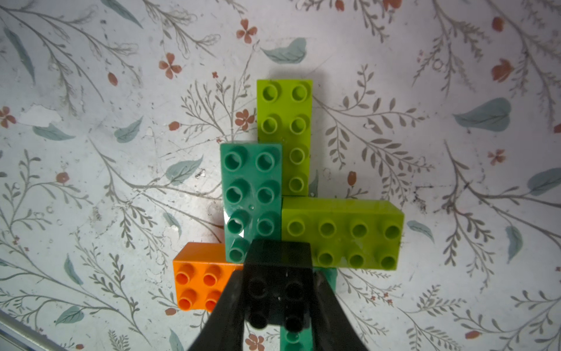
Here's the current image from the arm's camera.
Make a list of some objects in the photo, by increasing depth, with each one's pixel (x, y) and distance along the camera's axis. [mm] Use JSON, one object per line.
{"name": "lime green toy brick", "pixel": [352, 233], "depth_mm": 98}
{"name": "teal toy brick", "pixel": [251, 173], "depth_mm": 101}
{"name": "lime green toy brick", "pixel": [284, 107], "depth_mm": 110}
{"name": "orange toy brick", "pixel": [202, 272], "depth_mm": 117}

